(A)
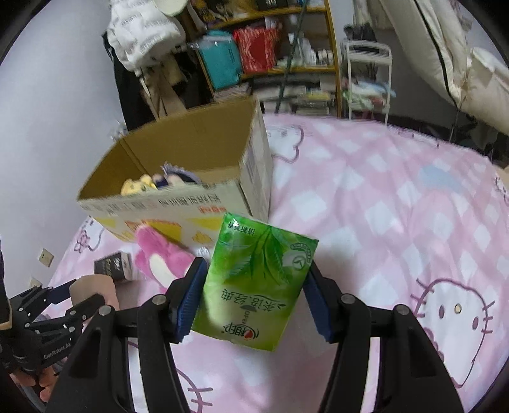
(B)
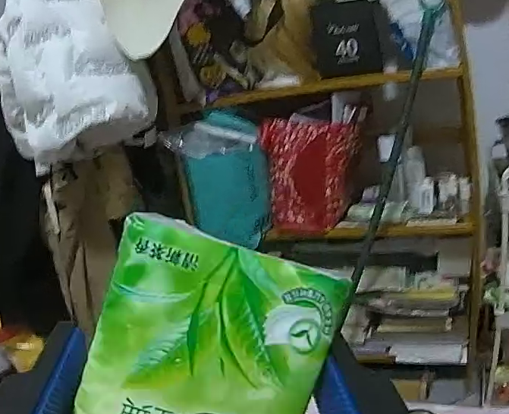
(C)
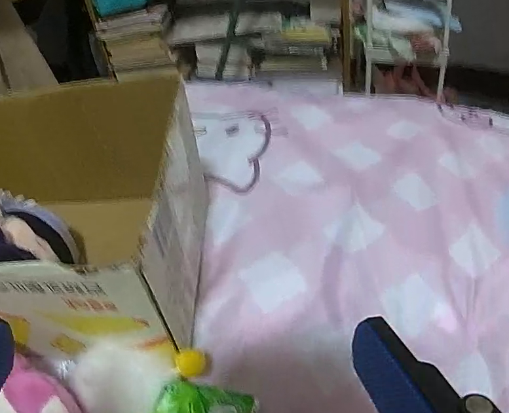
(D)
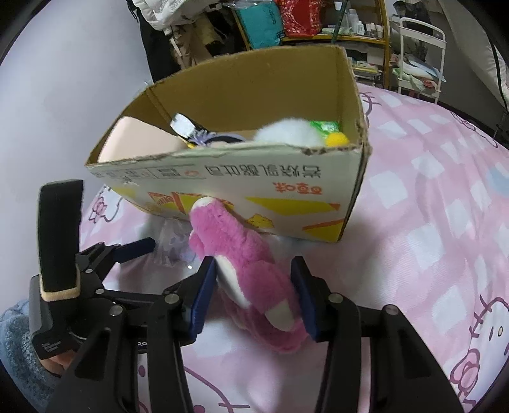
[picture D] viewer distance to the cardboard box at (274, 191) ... 0.10 meters.
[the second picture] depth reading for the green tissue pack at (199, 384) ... 0.09 meters.
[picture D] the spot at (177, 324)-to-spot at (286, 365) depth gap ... 0.05 meters.
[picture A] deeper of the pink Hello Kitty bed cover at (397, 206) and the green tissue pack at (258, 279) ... The pink Hello Kitty bed cover.
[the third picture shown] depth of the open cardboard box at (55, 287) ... 0.15 meters.
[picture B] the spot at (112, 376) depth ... 0.09 meters.
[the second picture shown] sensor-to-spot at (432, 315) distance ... 1.02 meters.
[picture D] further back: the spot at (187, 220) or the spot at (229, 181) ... The spot at (187, 220).
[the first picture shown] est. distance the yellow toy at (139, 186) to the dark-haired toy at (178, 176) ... 0.08 meters.
